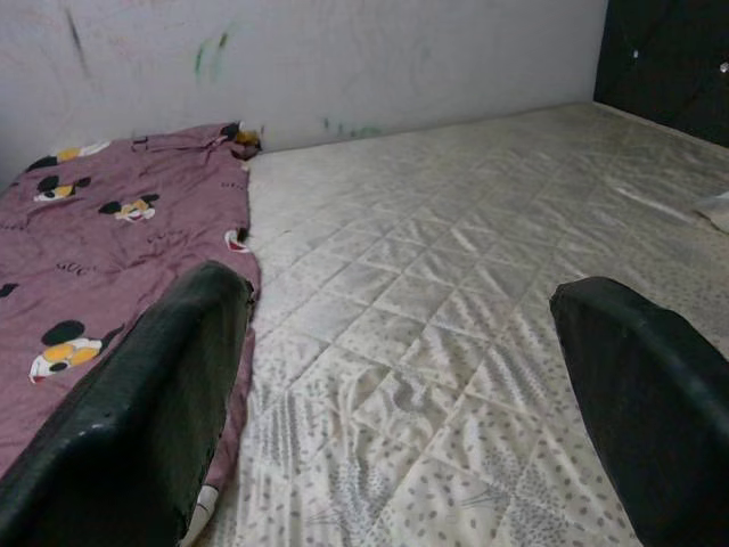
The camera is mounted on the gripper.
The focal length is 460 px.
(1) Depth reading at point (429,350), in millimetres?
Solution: about 613 mm
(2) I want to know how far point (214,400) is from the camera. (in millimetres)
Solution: about 80 mm
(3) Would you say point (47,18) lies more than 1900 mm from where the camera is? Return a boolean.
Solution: false
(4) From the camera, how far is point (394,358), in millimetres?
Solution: about 608 mm
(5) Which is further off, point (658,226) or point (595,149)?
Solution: point (595,149)
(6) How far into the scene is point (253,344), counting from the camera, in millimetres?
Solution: about 655 mm
